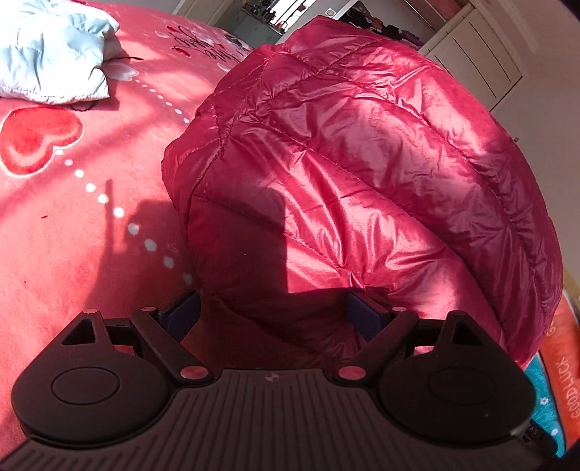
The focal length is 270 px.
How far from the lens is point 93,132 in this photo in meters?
0.140

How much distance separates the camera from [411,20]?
170.3 cm

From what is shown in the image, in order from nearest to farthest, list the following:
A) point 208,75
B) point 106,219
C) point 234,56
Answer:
1. point 106,219
2. point 208,75
3. point 234,56

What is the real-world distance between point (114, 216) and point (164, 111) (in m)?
0.140

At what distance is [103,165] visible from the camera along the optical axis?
0.132 m

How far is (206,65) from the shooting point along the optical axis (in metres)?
0.396

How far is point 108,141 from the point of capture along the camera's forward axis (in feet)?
0.478

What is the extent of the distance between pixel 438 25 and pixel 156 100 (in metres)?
2.644

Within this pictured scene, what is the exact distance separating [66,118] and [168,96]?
133 mm

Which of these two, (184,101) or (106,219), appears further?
(184,101)

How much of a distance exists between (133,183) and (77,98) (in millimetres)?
73

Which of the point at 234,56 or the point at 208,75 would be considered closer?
the point at 208,75

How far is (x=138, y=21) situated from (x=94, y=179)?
48.0 cm

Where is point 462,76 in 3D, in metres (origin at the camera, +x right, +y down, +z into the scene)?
(1.625, -1.320, 1.626)

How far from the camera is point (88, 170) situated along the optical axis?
0.401 ft

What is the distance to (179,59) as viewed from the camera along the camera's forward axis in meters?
0.340

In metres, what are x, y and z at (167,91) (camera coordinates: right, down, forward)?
(-0.117, -0.147, 0.244)

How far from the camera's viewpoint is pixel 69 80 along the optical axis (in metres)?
0.112

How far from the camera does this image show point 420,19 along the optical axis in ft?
5.442

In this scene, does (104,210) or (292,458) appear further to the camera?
(104,210)

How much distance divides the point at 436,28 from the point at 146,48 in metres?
2.599

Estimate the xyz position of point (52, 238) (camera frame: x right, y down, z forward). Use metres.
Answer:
(-0.099, 0.005, 0.088)

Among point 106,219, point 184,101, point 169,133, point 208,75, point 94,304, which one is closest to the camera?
point 94,304
